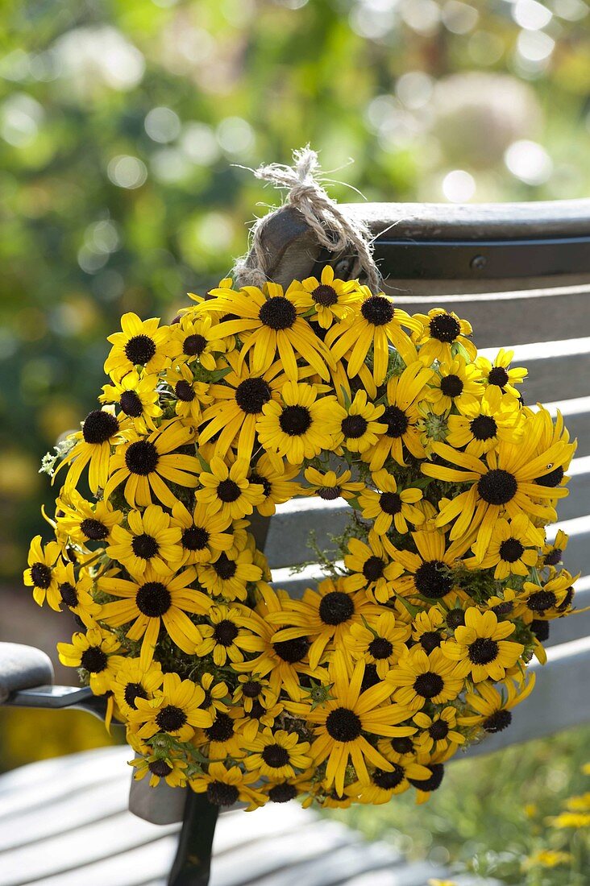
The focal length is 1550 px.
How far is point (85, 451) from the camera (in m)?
1.019
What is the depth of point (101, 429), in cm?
101.2
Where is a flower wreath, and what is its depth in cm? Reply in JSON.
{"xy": [371, 607], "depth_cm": 103.0}
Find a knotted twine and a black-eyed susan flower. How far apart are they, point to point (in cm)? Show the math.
Knotted twine: pixel (315, 219), depth ≈ 98.1 cm
Black-eyed susan flower: pixel (498, 485), depth ≈ 97.5 cm
Difference in the image plane ≈ 20.4 cm
Depth difference = 98.1 − 97.5 = 0.6 cm
Total distance = √(difference in the image plane² + depth difference²) = √(20.4² + 0.6²) = 20.4 cm
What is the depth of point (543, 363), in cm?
116.1
